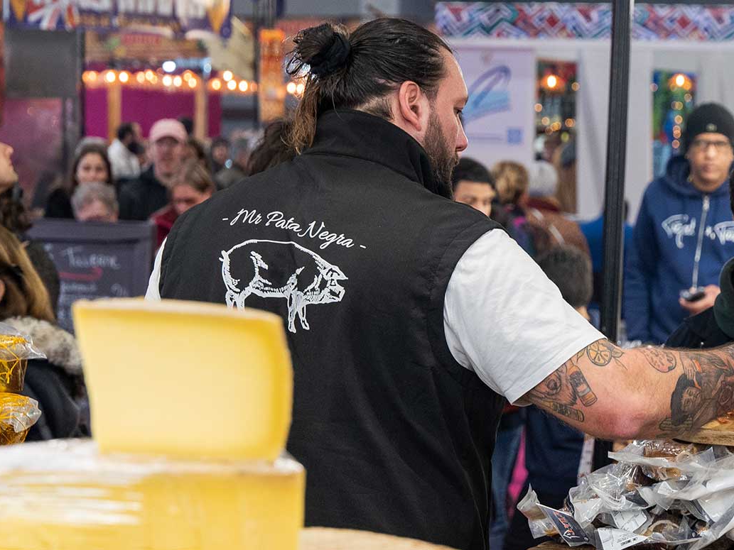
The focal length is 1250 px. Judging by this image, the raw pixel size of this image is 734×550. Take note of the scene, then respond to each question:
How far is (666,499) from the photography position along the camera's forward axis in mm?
1903

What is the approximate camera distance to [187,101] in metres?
16.2

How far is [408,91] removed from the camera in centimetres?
209

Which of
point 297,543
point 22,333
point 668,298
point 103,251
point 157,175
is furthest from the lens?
point 157,175

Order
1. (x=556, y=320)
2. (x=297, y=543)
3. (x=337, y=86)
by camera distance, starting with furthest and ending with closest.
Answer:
(x=337, y=86), (x=556, y=320), (x=297, y=543)

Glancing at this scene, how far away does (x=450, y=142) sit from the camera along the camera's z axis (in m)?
2.15

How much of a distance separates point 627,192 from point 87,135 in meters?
8.95

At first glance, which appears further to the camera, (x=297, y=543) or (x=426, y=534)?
(x=426, y=534)

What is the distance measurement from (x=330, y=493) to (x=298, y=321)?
0.27 m

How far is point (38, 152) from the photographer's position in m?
10.5

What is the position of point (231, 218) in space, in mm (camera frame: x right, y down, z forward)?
(-221, -92, 2043)

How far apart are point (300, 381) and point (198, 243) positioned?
303 mm

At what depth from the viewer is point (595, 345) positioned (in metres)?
1.74

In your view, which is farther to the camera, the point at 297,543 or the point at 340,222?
the point at 340,222

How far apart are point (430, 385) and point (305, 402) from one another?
0.65ft

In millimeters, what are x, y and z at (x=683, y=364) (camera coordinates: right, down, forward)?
(458, 129, 1817)

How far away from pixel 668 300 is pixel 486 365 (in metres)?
3.65

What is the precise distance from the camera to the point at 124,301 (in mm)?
940

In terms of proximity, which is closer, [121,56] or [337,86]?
[337,86]

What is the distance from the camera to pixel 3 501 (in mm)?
931

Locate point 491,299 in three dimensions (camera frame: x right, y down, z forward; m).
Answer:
(0.18, 0.03, 1.79)

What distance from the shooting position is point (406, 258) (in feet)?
6.09

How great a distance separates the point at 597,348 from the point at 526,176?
4.67m
